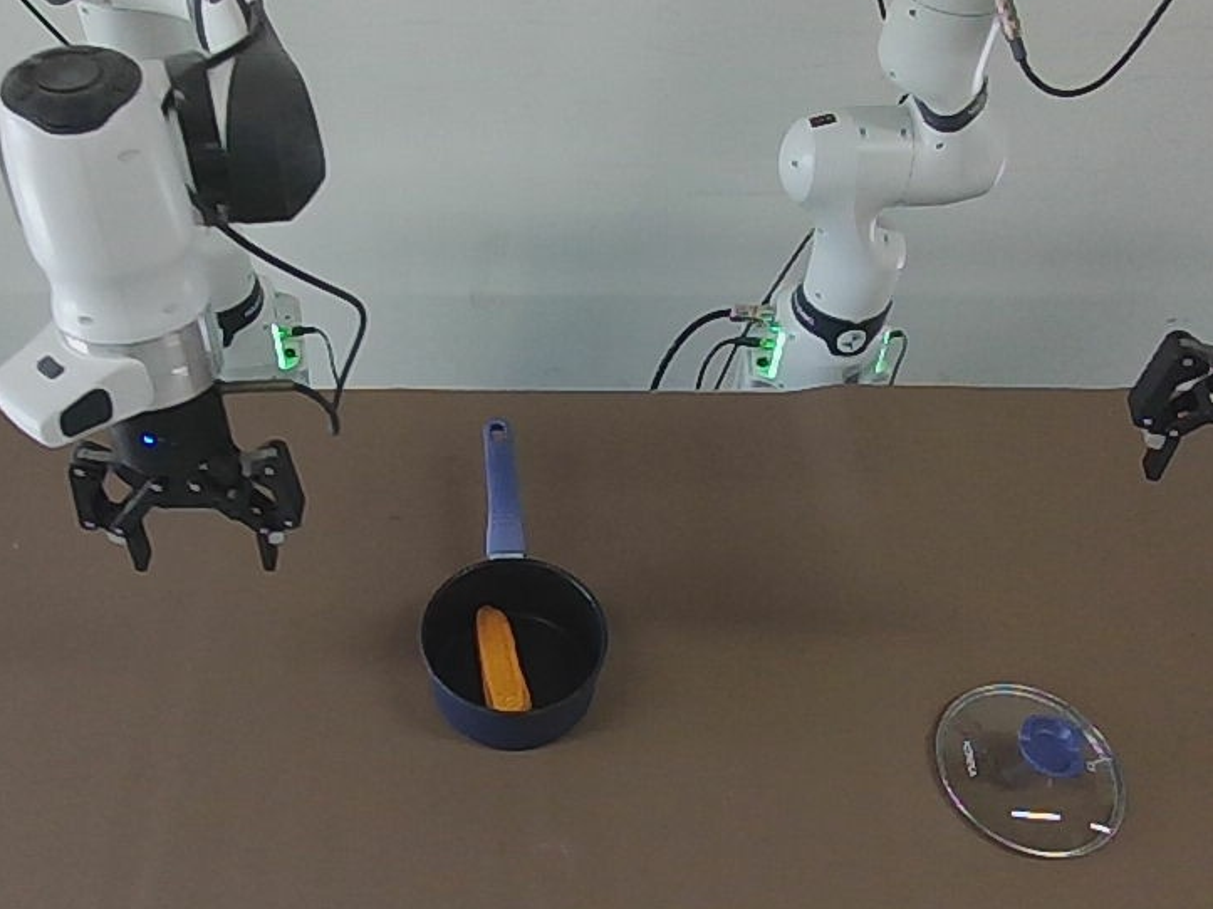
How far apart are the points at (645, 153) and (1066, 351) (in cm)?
98.7
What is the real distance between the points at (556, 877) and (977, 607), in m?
0.52
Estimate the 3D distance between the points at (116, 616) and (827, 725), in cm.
71.5
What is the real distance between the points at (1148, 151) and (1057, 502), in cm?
93.6
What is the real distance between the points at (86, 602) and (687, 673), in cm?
61.4
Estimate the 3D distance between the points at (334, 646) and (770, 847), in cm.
45.5
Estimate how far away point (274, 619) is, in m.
1.05
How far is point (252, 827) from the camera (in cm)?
91.8
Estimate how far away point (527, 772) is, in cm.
94.9
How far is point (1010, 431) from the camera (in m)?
1.21
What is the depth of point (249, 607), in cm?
105.2
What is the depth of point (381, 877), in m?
0.89
